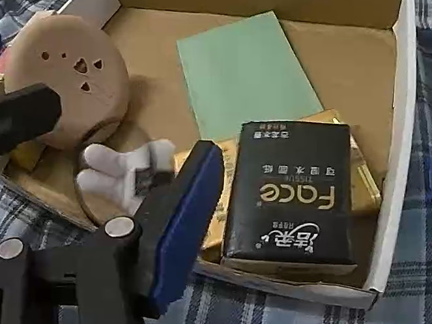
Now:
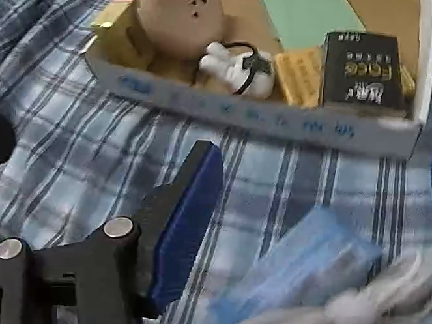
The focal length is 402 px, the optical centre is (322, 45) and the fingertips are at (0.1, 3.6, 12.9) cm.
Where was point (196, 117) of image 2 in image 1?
[86, 229]
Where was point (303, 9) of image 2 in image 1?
[231, 66]
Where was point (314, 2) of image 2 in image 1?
[247, 56]
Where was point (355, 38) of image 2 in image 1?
[280, 133]
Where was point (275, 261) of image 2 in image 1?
out of view
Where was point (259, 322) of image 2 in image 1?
out of view
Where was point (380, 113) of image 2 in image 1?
[311, 274]
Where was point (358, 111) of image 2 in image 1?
[277, 270]
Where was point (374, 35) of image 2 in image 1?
[313, 124]
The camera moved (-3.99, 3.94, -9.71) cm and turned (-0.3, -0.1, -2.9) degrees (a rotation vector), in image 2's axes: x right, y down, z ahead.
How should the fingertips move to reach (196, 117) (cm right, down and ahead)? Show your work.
In image 1: (86, 229)
Lens distortion: too large to triangulate
Estimated depth ~ 26.3 cm
Right of the camera ~ -8.7 cm
Down from the camera ~ 4.9 cm
From the fingertips = (right, down, depth) - fingertips = (-8.7, 4.9, 26.3) - (0.1, 3.6, 12.9) = (-8.8, 1.3, 13.4) cm
Would the fingertips close on that exact spot? no
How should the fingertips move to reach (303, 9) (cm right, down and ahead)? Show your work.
In image 1: (231, 66)
Lens distortion: small
With the camera's turn undone = (231, 66) rotated by (0.3, 0.1, 2.9) degrees = (231, 59)
Disparity in x = 231 - 303 = -72 px
Pixels from centre = 231 - 322 = -91 px
Depth = (focal length * move right - pixels from centre * move ahead) / disparity = (402 * (-3.99) - (-91) * (-9.71)) / (-72) = (-1603.98 - 883.61) / (-72) = -2487.59 / (-72) = 34.5 cm
Right of the camera = (x - centre x) * depth / focal length = (303 - 322) * 34.5 / 402 = -1.6 cm
Down from the camera = (y - centre y) * depth / focal length = (9 - 45) * 34.5 / 402 = -3.1 cm
From the fingertips = (right, down, depth) - fingertips = (-1.6, -3.1, 34.5) - (0.1, 3.6, 12.9) = (-1.7, -6.7, 21.6) cm
Would the fingertips close on that exact spot? no
